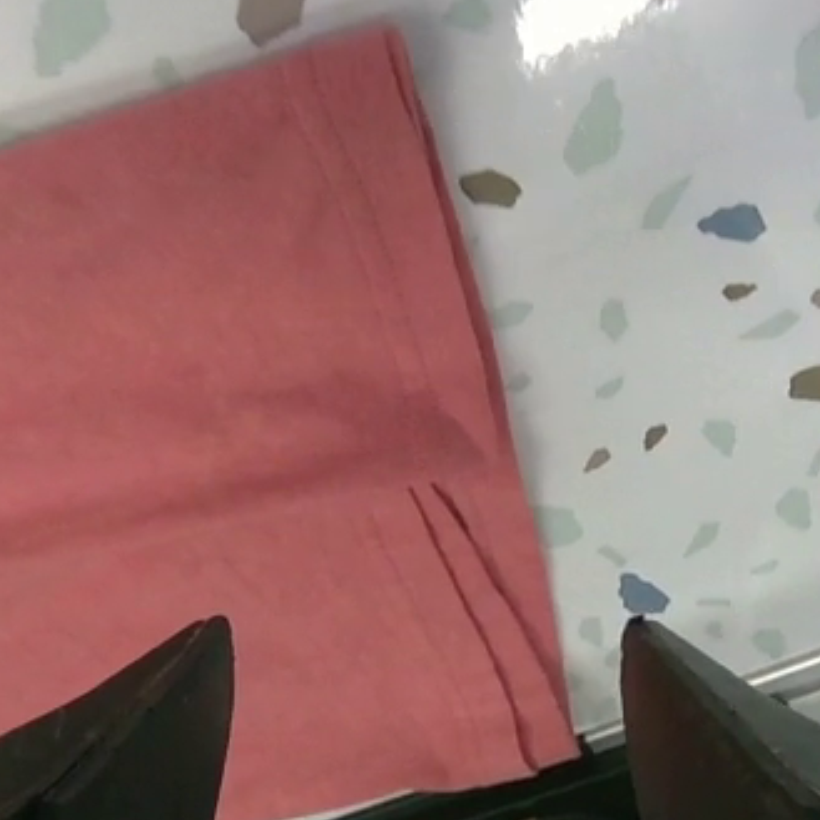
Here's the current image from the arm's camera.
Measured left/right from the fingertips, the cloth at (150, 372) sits 3in left.
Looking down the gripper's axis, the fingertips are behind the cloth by 4in.
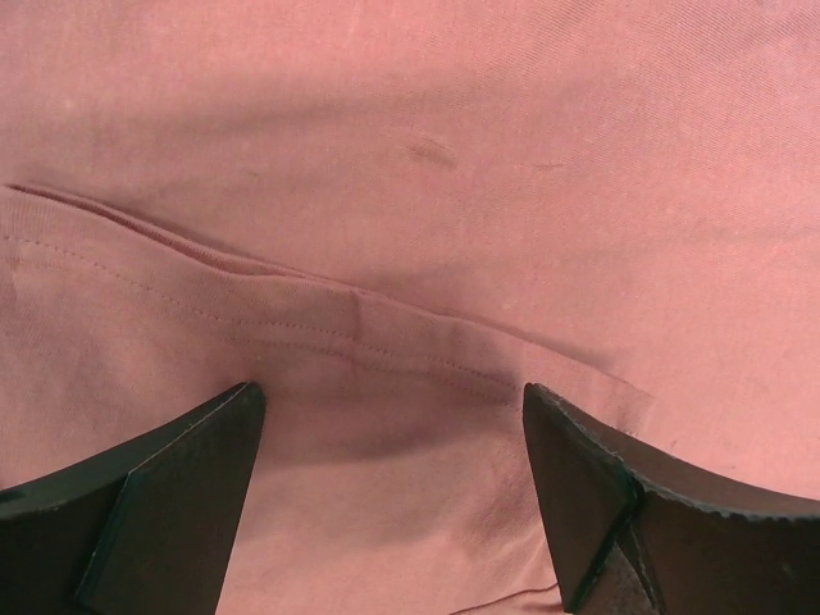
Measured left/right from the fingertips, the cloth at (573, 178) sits 2in right.
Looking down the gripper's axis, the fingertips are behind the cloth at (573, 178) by 2in.
